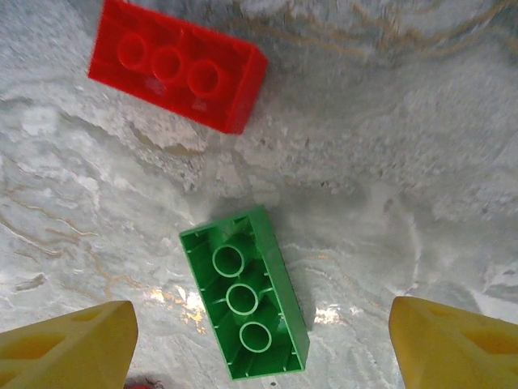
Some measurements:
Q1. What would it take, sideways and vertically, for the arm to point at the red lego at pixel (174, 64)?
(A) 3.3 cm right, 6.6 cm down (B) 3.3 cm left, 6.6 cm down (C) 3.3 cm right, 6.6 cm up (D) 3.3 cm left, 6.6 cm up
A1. (D)

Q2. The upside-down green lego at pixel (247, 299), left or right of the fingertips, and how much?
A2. 0.6 cm left

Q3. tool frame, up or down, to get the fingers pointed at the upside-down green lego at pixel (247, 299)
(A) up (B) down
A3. (B)

